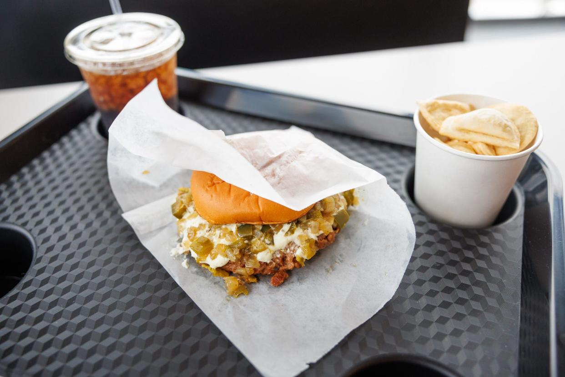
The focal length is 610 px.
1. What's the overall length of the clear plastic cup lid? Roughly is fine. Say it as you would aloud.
Ten centimetres.
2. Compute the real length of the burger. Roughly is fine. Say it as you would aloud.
Eleven centimetres.
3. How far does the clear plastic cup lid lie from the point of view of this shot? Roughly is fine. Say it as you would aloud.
Forty-nine centimetres.
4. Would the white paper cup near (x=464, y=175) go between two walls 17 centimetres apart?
Yes.
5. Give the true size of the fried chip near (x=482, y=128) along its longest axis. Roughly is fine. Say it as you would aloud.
Five centimetres.
